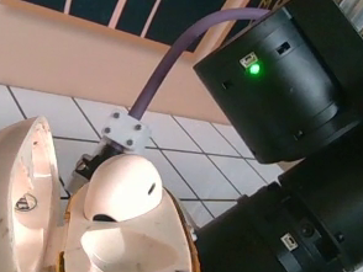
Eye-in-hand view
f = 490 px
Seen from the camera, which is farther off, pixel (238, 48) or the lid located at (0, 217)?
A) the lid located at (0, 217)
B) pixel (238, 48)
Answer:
B)
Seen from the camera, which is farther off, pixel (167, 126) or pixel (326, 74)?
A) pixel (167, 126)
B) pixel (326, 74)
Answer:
A)
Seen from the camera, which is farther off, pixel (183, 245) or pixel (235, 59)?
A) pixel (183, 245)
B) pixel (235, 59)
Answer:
B)
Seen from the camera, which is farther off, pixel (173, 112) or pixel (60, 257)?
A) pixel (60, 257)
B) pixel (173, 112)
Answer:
B)
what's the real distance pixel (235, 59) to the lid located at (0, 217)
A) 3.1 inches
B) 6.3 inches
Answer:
B)
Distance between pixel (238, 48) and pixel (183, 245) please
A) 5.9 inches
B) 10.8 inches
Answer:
A)
